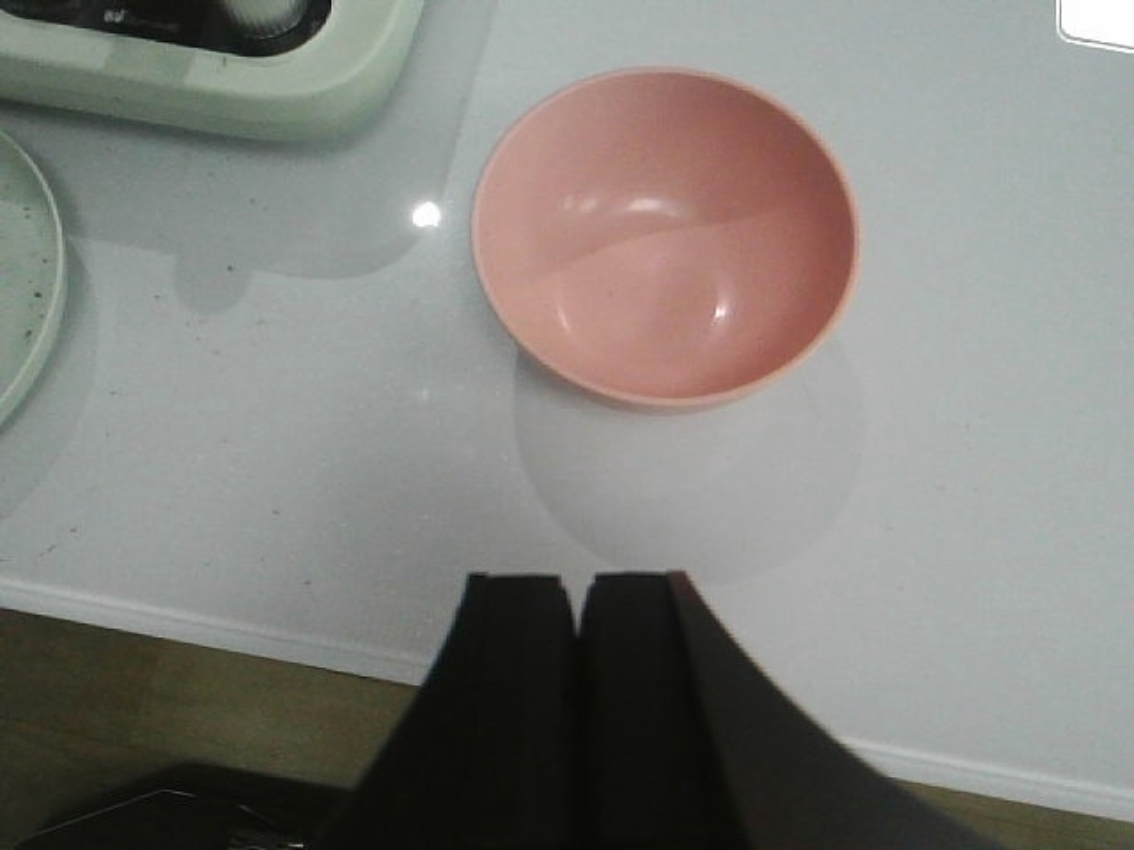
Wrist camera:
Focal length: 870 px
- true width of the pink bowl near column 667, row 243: 13.6 cm
